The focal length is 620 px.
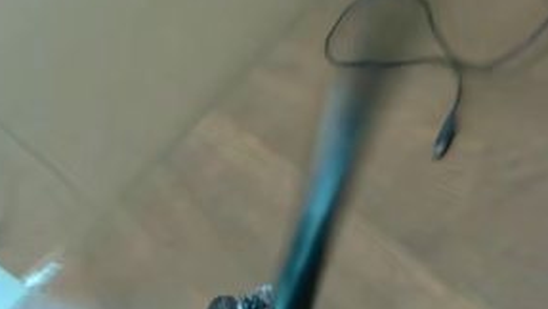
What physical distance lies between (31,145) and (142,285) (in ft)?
0.863

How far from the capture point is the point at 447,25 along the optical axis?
71.6 cm

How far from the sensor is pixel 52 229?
0.901m

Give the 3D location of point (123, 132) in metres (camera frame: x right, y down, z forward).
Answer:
(-0.219, -0.033, 0.902)

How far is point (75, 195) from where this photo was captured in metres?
0.900

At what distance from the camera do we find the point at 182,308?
26.47 inches

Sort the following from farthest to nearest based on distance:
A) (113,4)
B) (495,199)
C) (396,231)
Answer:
(113,4), (396,231), (495,199)

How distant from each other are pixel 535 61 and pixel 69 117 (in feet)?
1.968

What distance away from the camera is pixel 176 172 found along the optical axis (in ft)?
2.867

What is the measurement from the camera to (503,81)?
60.0 cm

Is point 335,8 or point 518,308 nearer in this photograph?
point 518,308

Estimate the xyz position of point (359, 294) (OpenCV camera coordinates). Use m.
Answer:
(0.073, 0.118, 0.538)

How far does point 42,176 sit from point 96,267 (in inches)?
5.94

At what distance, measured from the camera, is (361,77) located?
2.467ft

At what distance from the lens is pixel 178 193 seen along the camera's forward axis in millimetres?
837

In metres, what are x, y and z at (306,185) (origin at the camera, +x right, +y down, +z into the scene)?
(0.035, 0.033, 0.678)

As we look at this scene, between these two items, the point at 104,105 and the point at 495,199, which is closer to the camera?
the point at 495,199

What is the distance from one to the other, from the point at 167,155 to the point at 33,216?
205 millimetres

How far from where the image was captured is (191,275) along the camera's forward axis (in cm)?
70.1

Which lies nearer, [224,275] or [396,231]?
[396,231]

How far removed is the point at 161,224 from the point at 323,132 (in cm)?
24.8

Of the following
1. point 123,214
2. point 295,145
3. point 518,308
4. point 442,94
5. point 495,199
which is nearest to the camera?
point 518,308

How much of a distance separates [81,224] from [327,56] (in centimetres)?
43.3
